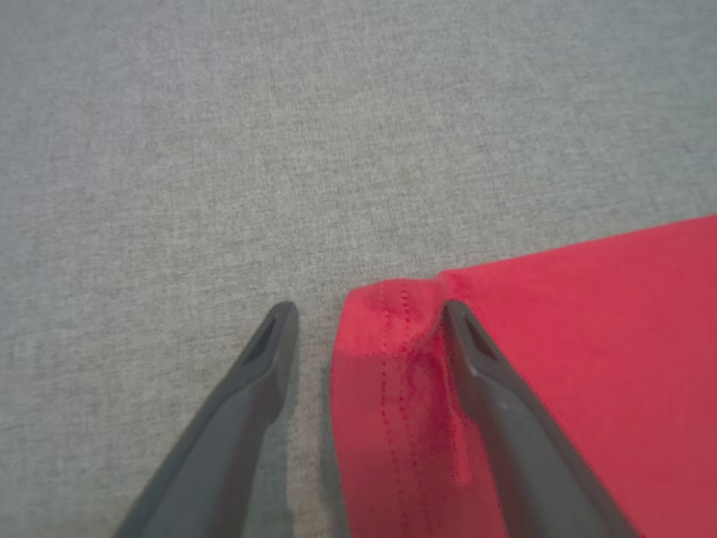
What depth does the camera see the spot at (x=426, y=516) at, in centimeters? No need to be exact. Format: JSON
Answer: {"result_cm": 9}
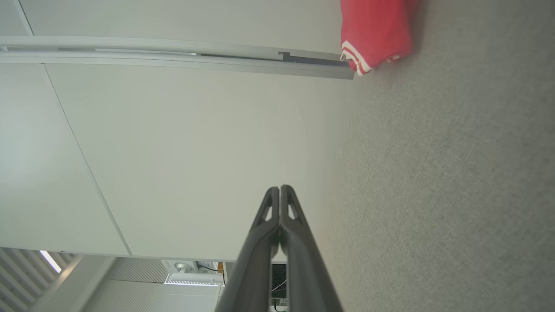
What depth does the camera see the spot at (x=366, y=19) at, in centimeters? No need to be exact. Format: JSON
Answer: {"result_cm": 20}
